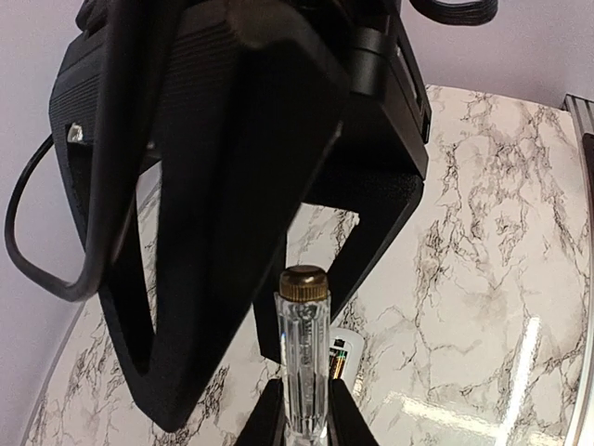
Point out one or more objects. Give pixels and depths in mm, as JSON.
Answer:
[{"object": "batteries", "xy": [339, 359], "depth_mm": 293}]

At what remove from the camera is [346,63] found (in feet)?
0.162

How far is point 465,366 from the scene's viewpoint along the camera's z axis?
267 mm

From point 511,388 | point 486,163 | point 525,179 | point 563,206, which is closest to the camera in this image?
point 511,388

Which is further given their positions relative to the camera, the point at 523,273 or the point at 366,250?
the point at 523,273

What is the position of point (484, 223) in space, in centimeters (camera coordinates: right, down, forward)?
(22.4, -0.8, 34.2)

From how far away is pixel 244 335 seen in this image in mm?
355

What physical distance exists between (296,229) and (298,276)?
33.5 cm

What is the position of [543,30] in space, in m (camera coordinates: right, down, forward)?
(0.402, -0.333, 0.342)

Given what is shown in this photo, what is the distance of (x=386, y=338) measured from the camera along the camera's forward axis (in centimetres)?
30.8

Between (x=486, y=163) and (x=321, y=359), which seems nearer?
(x=321, y=359)

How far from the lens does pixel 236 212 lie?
35mm

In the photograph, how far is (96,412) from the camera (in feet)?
1.124

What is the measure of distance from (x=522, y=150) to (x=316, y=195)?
1.420 ft

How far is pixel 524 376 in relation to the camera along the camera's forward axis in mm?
239

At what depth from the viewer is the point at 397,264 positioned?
0.350 metres

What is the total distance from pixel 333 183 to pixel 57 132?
85 millimetres

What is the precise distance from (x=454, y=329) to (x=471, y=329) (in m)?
0.019
